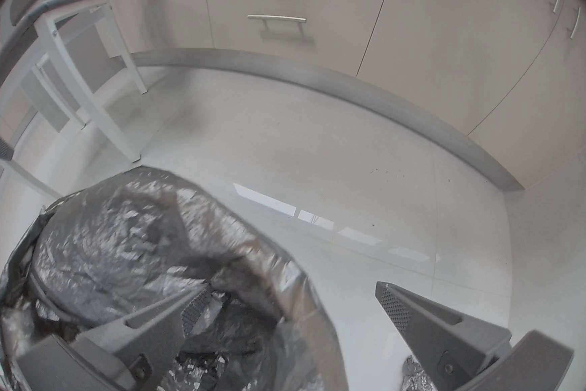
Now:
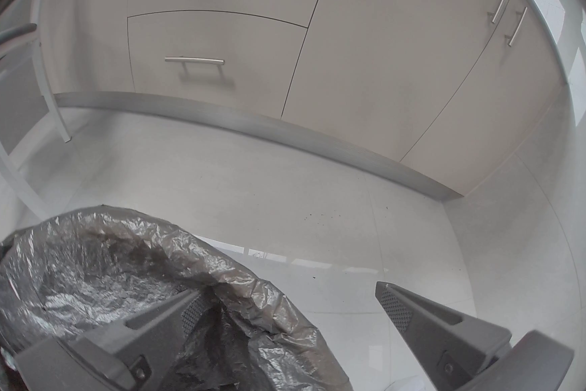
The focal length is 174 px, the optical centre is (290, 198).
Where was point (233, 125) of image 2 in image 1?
[308, 82]
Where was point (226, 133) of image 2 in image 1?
[300, 89]
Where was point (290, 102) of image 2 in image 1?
[367, 62]
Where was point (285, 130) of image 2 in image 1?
[358, 89]
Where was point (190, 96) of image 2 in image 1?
[270, 52]
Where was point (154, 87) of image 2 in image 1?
[234, 43]
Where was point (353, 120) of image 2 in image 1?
[426, 86]
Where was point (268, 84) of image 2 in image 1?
[346, 44]
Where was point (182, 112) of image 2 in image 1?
[259, 68]
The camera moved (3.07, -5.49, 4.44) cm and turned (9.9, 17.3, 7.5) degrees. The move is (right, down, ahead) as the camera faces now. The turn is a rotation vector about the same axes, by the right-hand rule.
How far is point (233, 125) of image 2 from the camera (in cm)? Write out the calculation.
Match in image 1: (308, 82)
Lens distortion: too large to triangulate
Estimated depth ≈ 50.6 cm
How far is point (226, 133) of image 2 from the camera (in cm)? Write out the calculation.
Match in image 1: (300, 89)
Lens distortion: too large to triangulate
Estimated depth ≈ 51.0 cm
